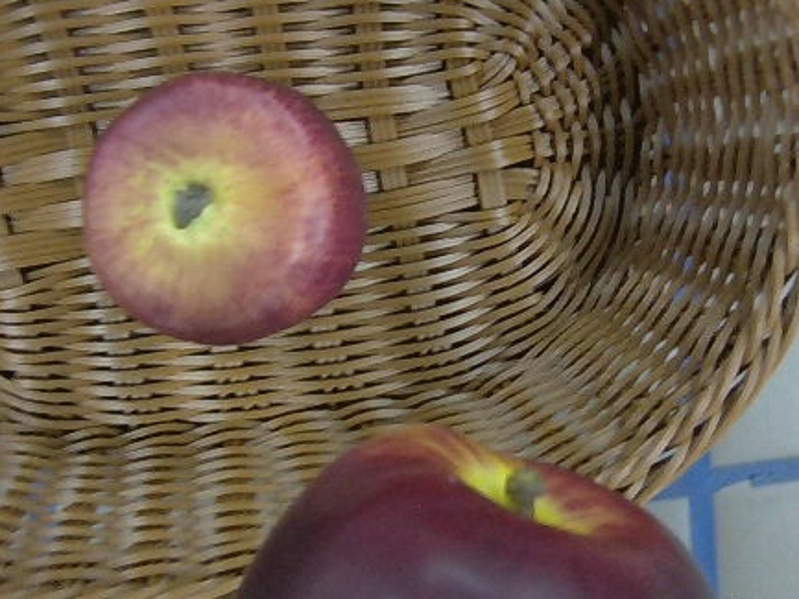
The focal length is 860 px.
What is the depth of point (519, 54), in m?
0.284
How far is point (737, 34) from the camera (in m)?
0.254
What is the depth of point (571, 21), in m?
0.285
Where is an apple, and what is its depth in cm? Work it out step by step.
Pixel: (226, 201)
Edges: (83, 208), (364, 208)
Size in the image = 364 - 83 = 281 px
Physical size ~ 7.3 cm
Distance from the camera = focal length * physical size / size in the image = 860 * 7.3 / 281 = 22.3 cm
